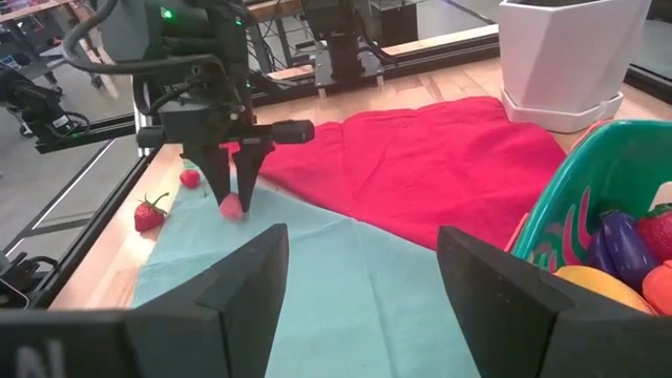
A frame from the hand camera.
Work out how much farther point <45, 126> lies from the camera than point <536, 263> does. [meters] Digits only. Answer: 0.465
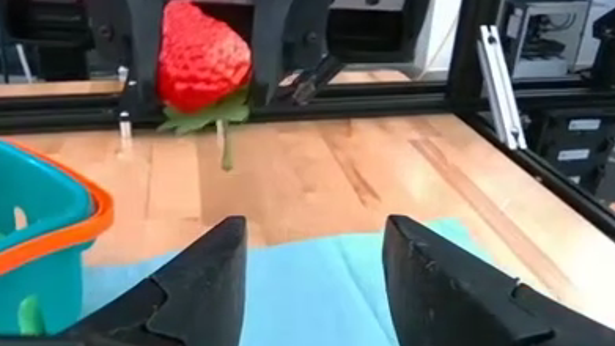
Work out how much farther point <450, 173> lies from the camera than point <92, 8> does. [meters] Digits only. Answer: 0.307
